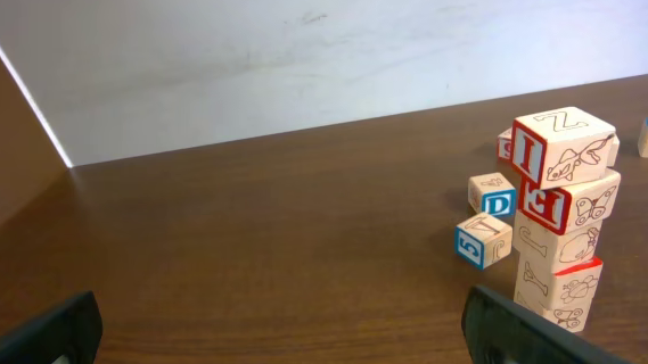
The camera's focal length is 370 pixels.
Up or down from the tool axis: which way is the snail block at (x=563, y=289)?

down

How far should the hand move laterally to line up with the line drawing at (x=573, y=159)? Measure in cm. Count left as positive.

-13.9

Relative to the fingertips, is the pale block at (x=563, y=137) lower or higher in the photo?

higher

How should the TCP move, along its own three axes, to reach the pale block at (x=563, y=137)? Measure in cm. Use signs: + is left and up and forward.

(-13.2, +1.3, +9.3)

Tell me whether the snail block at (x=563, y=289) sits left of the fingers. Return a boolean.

false

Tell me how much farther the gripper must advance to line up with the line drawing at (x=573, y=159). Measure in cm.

9.0

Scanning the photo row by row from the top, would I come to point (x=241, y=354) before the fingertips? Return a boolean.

false

